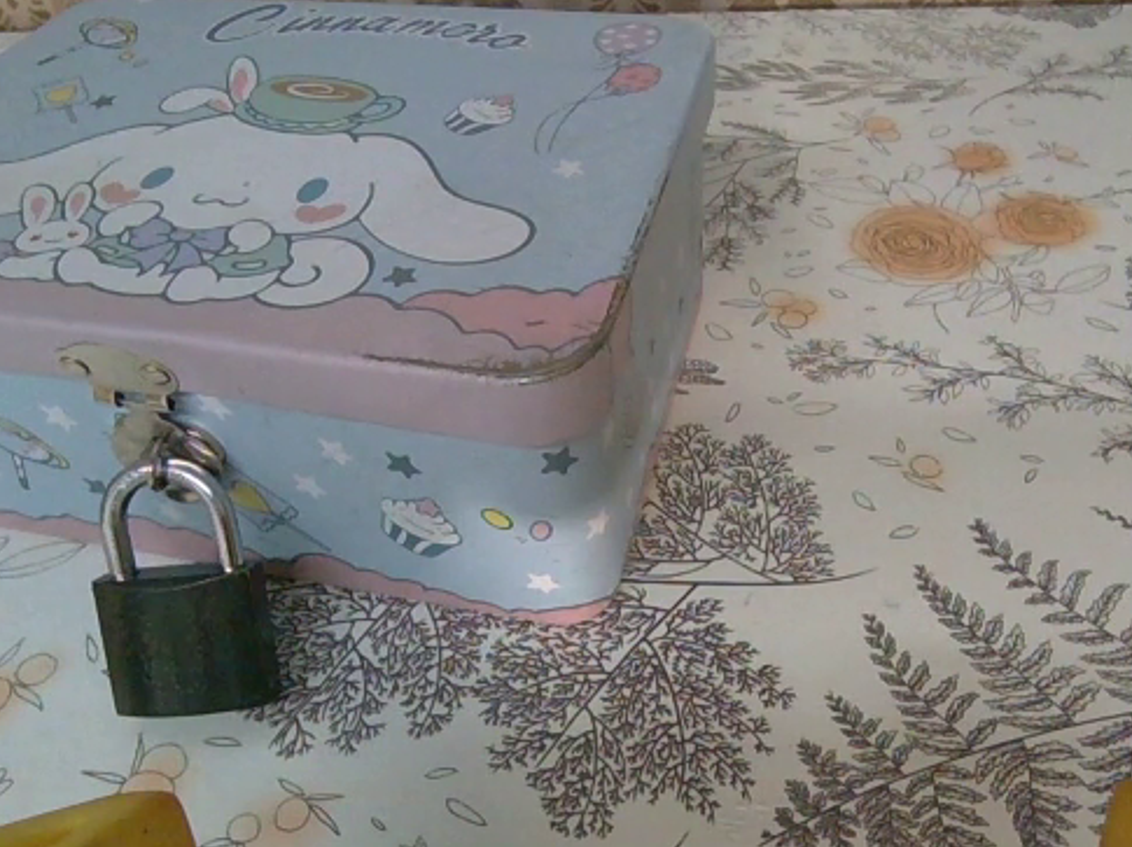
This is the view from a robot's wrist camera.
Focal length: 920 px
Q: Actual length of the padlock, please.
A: Around 0.051 m
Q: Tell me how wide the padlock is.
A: Around 0.032 m
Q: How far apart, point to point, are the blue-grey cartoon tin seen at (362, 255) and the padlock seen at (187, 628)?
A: Around 0.080 m
